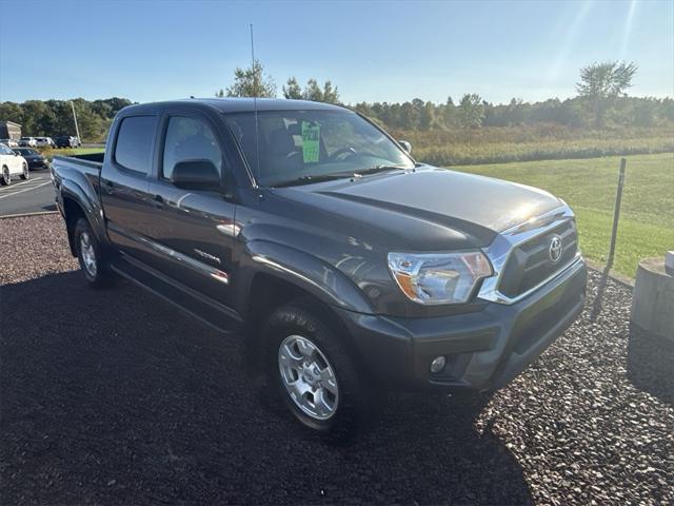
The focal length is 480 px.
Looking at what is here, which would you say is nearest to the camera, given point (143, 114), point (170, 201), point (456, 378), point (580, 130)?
point (456, 378)

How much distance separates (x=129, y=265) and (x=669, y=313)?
471 centimetres

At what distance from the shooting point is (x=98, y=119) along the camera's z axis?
75000 mm

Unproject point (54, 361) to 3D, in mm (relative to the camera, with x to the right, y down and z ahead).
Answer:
(-2253, 860, 3787)

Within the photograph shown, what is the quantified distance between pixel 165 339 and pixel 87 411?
3.51ft

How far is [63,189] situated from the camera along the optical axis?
216 inches

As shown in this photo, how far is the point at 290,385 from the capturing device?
291cm

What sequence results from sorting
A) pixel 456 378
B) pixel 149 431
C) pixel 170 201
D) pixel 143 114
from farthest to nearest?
1. pixel 143 114
2. pixel 170 201
3. pixel 149 431
4. pixel 456 378

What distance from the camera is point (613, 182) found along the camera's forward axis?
1656cm

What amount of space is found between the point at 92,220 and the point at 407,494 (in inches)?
165

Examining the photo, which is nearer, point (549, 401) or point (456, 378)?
point (456, 378)

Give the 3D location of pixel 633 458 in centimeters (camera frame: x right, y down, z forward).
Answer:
(161, 111, 258)

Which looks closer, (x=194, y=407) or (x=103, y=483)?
(x=103, y=483)

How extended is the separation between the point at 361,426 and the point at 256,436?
68 cm

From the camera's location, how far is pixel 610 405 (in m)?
3.05

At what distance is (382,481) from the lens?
2.46m

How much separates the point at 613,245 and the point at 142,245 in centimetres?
569

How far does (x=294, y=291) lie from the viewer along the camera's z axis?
2.75 metres

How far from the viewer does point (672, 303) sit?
3.85 meters

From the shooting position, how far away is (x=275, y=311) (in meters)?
2.80

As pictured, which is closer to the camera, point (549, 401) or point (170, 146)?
point (549, 401)

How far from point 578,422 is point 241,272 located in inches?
88.4

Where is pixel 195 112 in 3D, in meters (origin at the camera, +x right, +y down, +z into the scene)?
(-1.02, -1.01, 3.42)
